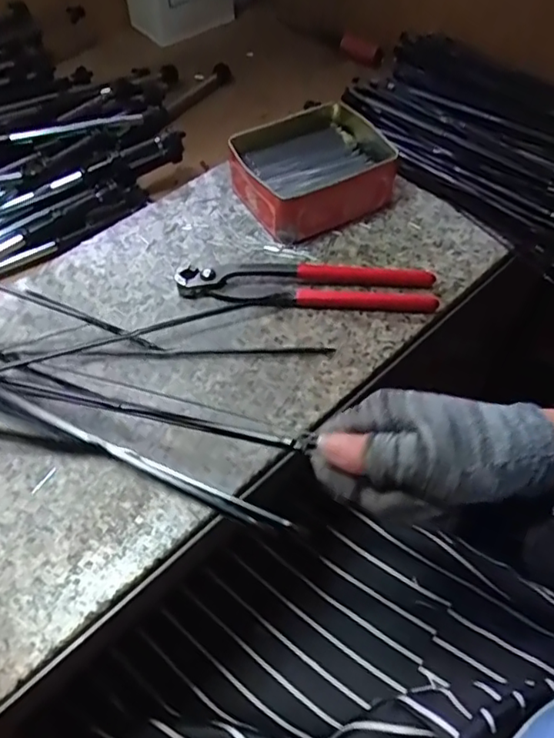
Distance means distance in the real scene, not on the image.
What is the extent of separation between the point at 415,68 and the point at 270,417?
43.5cm

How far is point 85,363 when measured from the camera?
42.1 centimetres

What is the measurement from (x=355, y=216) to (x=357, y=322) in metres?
0.123

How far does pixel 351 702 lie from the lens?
43.7cm

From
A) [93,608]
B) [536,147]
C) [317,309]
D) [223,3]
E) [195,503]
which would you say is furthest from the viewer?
[223,3]

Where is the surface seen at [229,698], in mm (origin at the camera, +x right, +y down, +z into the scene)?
(-36, 253, 451)

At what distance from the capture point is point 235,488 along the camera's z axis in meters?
0.369

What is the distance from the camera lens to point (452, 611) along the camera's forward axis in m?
0.453

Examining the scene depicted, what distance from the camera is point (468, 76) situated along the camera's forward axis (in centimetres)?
57.1

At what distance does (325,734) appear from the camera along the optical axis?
423 mm

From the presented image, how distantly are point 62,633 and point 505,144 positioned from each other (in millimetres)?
512

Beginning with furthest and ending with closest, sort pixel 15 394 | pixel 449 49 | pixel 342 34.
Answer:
pixel 342 34 > pixel 449 49 > pixel 15 394

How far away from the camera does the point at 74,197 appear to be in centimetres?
52.3

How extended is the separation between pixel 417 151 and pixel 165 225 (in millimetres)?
246

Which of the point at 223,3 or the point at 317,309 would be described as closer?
the point at 317,309

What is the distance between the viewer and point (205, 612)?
501mm

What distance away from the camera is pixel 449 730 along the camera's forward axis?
1.170ft

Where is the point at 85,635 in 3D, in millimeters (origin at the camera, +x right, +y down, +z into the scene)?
(-105, 146, 322)

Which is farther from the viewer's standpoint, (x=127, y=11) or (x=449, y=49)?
(x=127, y=11)

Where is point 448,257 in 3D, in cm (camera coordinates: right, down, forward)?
(14.1, -9.2, 48.5)

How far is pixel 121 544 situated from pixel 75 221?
0.978ft

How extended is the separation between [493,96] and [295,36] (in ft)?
0.913

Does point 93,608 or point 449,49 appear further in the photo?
point 449,49
